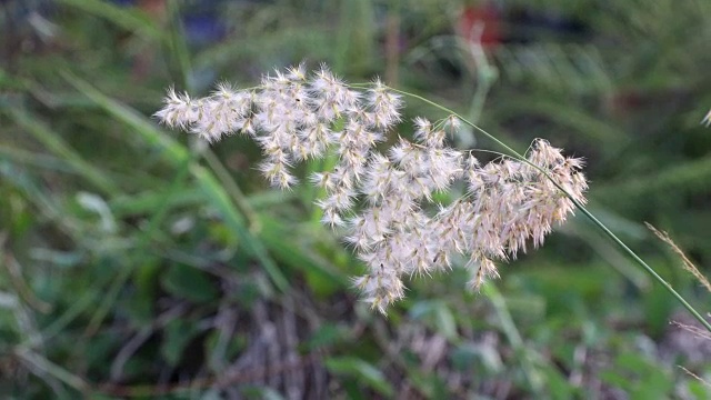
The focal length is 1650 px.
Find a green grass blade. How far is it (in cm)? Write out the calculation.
Pixel: (196, 170)
Edges: (64, 72), (287, 281)
Span in pixels = √((287 - 64)² + (281 - 72)²) = 306 px
Physical span ≈ 13.0 cm
Distance from the camera = focal length × physical span / span in pixels = 1650 × 13.0 / 306 = 70.1 cm
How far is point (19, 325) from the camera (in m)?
0.706
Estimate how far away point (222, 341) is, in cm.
70.3
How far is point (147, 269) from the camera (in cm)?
73.1
